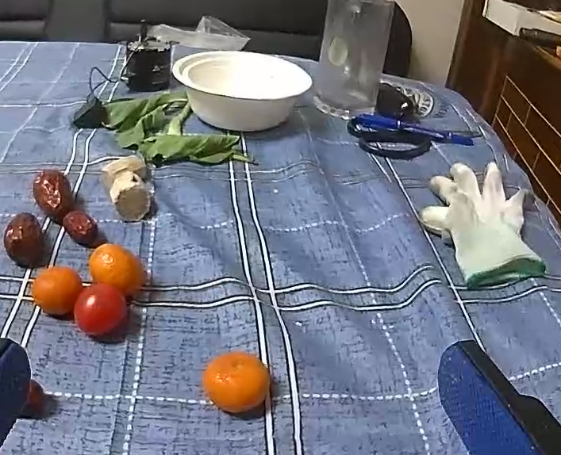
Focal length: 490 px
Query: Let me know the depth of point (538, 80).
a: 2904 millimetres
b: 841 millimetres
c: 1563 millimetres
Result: b
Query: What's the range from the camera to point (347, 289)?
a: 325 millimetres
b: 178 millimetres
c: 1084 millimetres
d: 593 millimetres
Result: a
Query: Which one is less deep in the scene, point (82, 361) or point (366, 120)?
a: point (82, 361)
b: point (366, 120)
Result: a
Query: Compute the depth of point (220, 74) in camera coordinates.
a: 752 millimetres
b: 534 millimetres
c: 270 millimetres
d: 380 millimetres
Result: b
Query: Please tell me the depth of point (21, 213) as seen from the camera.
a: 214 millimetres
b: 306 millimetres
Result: b
